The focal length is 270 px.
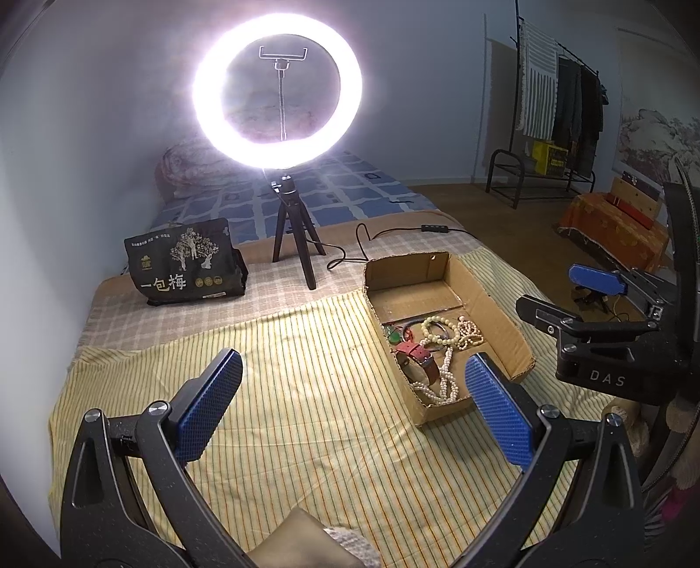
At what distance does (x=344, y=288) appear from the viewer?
0.48 metres

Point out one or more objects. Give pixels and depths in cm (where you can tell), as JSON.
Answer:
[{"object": "open cardboard box", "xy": [499, 318], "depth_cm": 34.2}, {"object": "red-strap watch", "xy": [417, 356], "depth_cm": 28.6}, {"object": "black snack bag", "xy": [183, 264], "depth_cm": 41.8}, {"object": "green pendant", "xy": [392, 335]}, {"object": "smaller bead string", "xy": [470, 334]}, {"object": "cream bead bracelet", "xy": [437, 329]}]

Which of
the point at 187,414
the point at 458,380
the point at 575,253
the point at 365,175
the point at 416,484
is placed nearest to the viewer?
the point at 187,414

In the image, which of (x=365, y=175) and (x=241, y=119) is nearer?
(x=241, y=119)

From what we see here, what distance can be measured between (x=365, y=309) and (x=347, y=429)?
0.664 feet

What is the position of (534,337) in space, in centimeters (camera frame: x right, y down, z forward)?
(30.5, 10.3, 36.5)

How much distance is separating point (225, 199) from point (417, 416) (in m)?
0.97

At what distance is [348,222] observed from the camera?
2.275 feet

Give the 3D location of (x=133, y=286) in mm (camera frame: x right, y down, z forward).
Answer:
(-515, 25, 484)

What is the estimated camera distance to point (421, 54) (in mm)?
1328

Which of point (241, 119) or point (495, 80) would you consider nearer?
point (241, 119)

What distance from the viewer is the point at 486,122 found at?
5.715 feet

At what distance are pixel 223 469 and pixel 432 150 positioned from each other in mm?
2104

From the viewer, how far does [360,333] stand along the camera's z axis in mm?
396

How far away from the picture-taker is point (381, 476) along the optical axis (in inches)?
9.06

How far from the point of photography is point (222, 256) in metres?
0.43

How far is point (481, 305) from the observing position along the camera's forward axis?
383mm

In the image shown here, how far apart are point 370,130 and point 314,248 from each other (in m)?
1.37
